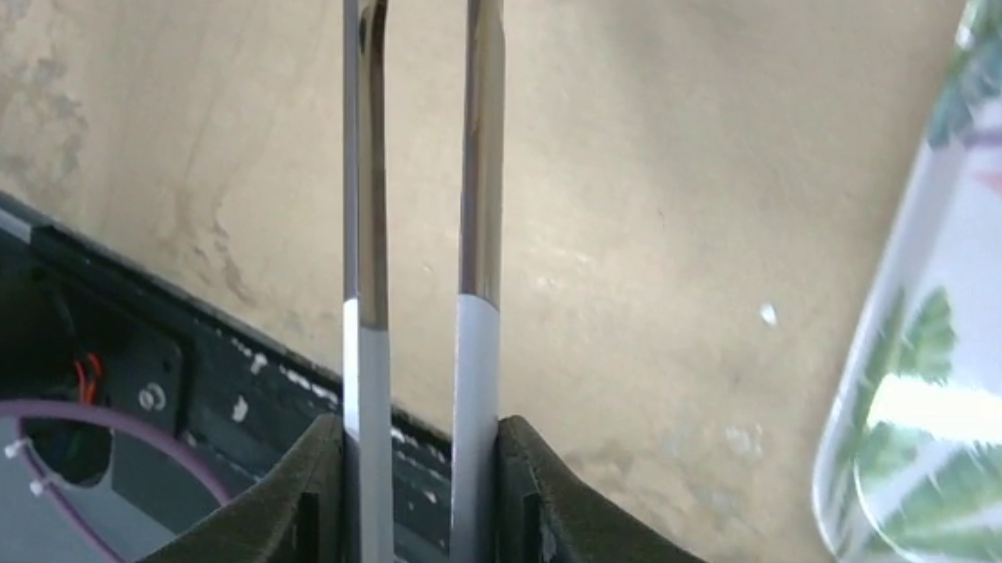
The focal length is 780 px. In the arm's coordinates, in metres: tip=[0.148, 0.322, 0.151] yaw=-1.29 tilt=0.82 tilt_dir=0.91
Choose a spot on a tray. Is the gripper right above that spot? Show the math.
Tray: pixel (999, 464)
Where the gripper would land: (651, 304)
Offset right in the image ≈ 0.102 m
Offset up in the image ≈ -0.035 m
Image right, in the arm's axes = (cos(yaw), sin(yaw)) = (cos(-1.29), sin(-1.29)) = (0.277, -0.961)
Image up, in the arm's axes = (-sin(yaw), cos(yaw)) = (0.961, 0.277)
Move = offset right × image right + offset up × image up = 0.102 × (0.277, -0.961) + (-0.035) × (0.961, 0.277) = (-0.005, -0.108) m
Goal = tip + move = (0.148, 0.322) + (-0.005, -0.108) = (0.143, 0.214) m
Length of the move = √((-0.005)² + (-0.108)²) = 0.108 m
Lined up (within 0.02 m)? 0.108 ≥ 0.02, so no
